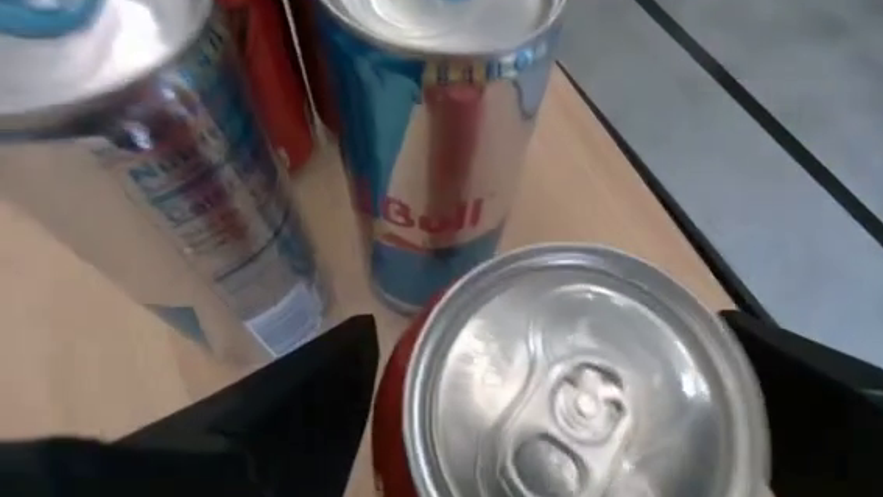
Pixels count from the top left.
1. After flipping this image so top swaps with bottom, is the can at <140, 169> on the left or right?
Left
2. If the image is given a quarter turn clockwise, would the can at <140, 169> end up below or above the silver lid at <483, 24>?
Above
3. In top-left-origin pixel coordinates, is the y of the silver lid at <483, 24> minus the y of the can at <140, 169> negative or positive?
Negative
